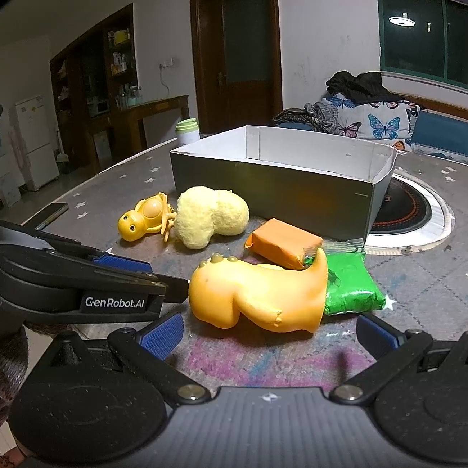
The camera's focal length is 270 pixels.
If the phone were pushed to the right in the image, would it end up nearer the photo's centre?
Yes.
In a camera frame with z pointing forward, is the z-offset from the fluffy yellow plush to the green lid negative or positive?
Positive.
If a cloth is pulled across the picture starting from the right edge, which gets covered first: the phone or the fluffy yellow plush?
The fluffy yellow plush.
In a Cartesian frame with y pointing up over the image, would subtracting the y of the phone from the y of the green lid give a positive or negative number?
Positive.
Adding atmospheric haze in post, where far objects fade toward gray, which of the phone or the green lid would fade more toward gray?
The green lid.
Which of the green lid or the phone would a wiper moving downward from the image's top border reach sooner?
The green lid.
